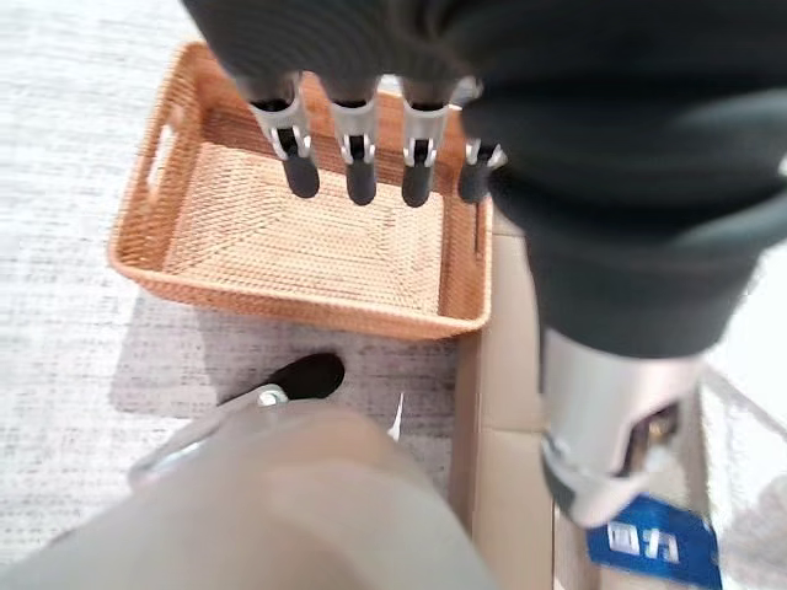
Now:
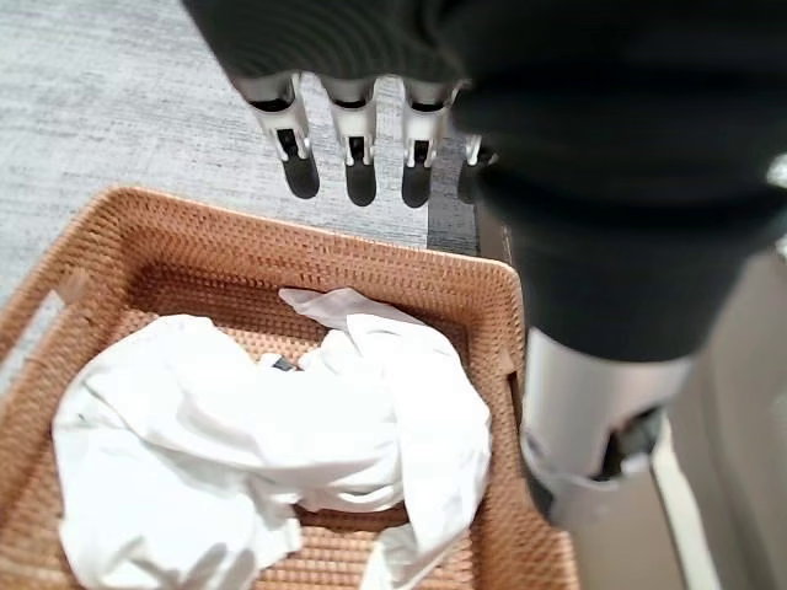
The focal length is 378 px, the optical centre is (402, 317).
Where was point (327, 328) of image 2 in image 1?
hidden
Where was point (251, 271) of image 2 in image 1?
hidden
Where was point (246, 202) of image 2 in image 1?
hidden
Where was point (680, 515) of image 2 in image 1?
hidden
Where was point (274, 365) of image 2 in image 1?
hidden
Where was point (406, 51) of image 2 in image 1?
on the gripper
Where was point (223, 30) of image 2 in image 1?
on the gripper
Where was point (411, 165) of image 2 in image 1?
on the gripper
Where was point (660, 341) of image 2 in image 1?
on the gripper
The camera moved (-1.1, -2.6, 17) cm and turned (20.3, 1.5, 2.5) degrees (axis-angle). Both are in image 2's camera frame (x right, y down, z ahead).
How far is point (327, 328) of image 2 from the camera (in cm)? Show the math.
Same point in image 1: hidden, so can't triangulate
Estimated depth ~ 41.2 cm
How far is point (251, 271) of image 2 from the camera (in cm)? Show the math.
Same point in image 1: hidden, so can't triangulate
Estimated depth ~ 40.2 cm
